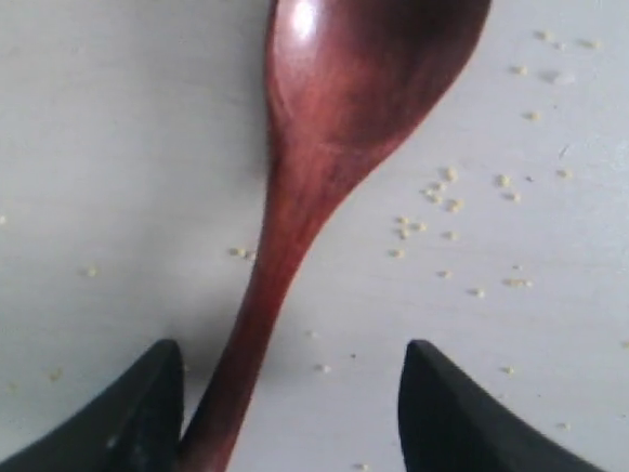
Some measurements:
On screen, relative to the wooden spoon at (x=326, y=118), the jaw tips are lower.
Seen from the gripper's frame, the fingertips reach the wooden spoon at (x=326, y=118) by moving 0.3 inches right, 2.2 inches up and 0.2 inches forward.
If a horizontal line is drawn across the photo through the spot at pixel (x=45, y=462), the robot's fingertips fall above it.
